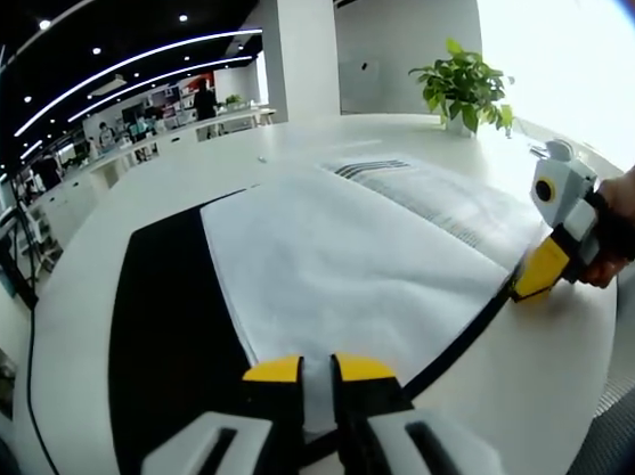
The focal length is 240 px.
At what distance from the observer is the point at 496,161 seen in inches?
17.60

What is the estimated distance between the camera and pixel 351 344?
12.5cm

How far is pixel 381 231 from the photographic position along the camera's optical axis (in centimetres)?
20.6

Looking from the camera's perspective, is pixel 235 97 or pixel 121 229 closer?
pixel 121 229

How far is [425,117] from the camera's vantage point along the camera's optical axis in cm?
110.8

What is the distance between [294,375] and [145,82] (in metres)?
7.275

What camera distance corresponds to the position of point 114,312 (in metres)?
0.149

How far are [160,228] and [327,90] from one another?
301.5 centimetres

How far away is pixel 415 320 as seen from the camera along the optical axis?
0.429 feet

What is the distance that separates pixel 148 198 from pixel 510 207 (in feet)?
1.912

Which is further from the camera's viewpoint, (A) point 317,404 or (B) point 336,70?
(B) point 336,70

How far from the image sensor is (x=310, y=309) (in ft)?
0.488

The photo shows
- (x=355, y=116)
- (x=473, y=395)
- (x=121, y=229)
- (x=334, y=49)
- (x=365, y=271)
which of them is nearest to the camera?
(x=473, y=395)

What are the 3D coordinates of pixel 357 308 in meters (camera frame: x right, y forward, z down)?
(0.025, 0.145, 0.044)

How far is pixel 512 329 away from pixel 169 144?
243.5 cm

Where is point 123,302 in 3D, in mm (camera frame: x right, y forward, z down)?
(-177, 160, 57)

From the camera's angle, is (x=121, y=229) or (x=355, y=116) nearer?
(x=121, y=229)

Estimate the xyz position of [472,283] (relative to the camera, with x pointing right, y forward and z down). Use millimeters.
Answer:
(112, 145, 32)

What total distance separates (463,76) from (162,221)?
3.011 ft

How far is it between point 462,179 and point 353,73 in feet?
11.500

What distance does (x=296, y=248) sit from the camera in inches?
7.99

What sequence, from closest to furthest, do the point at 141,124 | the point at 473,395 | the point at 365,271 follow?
the point at 473,395
the point at 365,271
the point at 141,124

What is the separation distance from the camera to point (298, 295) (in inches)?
6.29
